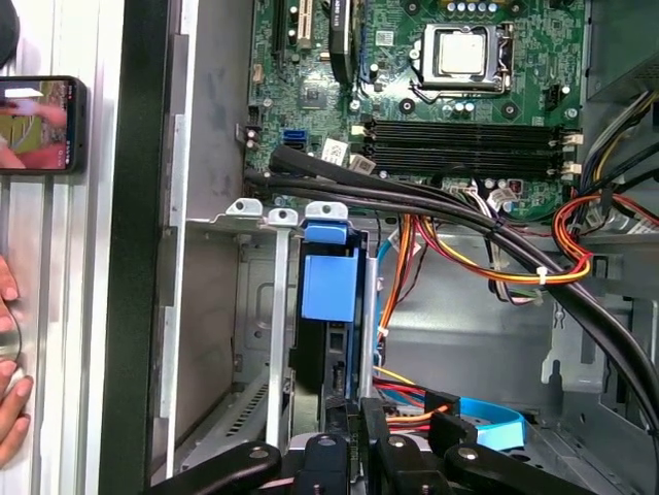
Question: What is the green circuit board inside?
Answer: The green circuit board is inside an open metal computer case.

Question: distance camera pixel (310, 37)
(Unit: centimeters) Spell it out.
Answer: thirty centimetres

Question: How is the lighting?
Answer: Bright enough to see clearly

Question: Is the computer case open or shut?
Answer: Open

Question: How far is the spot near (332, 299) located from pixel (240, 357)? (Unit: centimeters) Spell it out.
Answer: eighteen centimetres

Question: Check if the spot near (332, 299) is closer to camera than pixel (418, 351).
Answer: yes

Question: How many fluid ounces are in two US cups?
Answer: 16 fluid ounces

